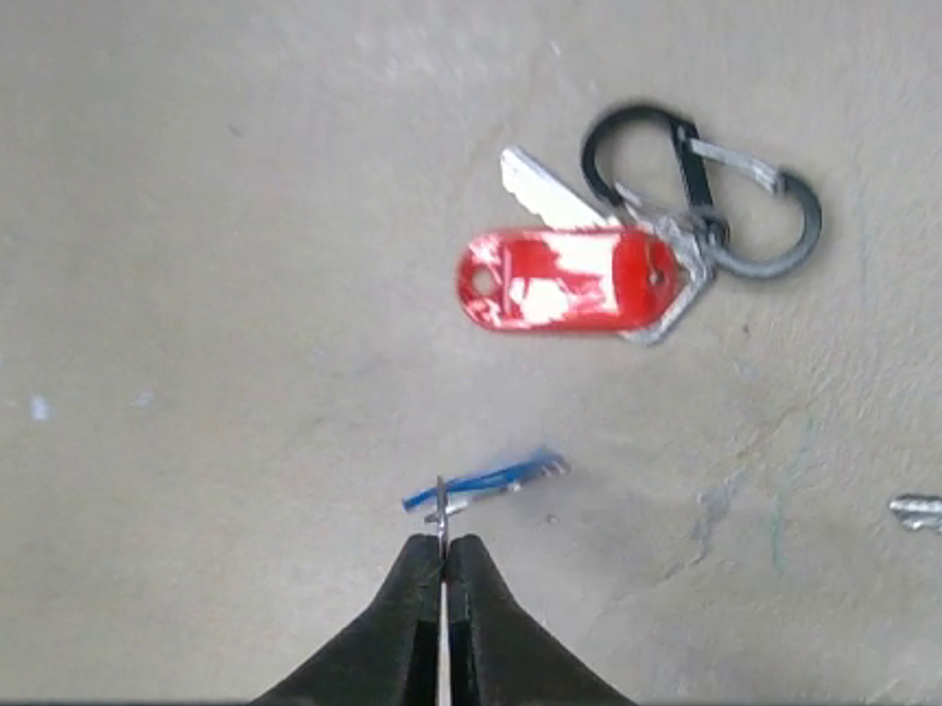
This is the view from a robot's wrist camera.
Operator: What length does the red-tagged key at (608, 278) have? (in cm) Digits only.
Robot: 4.9
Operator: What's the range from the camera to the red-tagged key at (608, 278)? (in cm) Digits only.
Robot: 18.2
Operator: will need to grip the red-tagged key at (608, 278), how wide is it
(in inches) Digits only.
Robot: 0.8
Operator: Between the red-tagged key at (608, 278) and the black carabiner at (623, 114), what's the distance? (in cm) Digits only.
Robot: 3.4
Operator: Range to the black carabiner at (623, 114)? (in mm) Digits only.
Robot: 178
